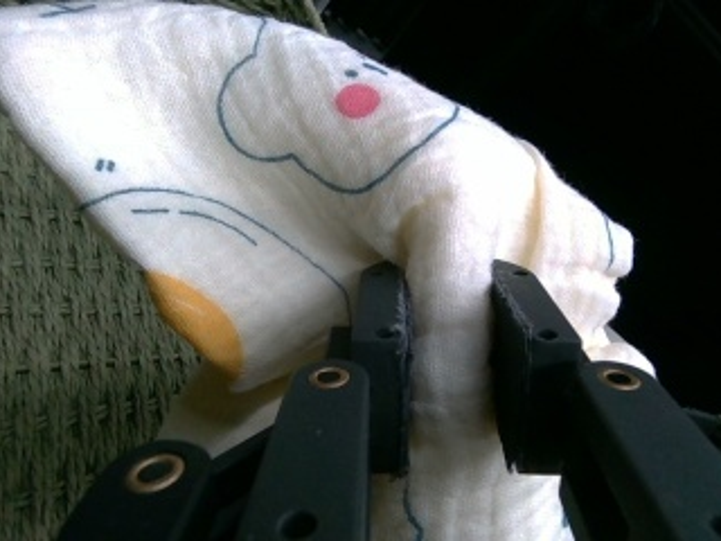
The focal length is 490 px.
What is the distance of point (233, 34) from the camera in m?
0.107

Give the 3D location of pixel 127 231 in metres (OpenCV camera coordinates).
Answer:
(-0.046, -0.008, 0.100)

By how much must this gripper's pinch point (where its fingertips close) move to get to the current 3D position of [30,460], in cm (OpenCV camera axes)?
(-14.4, 6.5, 8.4)

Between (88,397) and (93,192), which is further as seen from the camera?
(88,397)

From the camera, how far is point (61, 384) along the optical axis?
8.50 inches

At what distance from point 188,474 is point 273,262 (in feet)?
0.186

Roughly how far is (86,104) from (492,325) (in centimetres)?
9.0

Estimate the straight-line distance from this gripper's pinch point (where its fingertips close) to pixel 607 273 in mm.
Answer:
41

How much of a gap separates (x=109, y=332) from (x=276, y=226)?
16.6 centimetres

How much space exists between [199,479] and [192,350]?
21.1cm

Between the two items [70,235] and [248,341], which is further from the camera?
[70,235]

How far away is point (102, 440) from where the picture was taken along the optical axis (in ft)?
0.702

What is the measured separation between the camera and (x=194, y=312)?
0.103 m

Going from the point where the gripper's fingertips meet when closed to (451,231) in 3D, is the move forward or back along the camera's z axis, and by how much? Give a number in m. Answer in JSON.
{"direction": "back", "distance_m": 0.021}

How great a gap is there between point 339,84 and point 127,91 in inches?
1.69

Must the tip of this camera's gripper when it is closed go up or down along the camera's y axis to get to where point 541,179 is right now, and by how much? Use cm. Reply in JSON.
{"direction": "up", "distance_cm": 2.9}

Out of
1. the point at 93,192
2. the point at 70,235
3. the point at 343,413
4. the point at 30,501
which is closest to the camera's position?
the point at 343,413

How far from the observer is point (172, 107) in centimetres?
10.5

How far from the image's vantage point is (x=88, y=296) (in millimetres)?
241

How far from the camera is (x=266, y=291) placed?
0.352 feet

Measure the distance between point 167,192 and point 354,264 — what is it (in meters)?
0.041

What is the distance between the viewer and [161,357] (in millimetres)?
246

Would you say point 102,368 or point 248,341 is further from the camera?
point 102,368

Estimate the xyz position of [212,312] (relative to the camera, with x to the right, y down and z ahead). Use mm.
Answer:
(-30, 9, 104)

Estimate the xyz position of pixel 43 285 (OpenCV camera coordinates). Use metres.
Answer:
(-0.142, 0.007, 0.231)

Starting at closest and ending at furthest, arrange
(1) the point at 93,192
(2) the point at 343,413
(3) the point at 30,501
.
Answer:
(2) the point at 343,413, (1) the point at 93,192, (3) the point at 30,501

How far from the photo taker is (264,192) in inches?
4.27
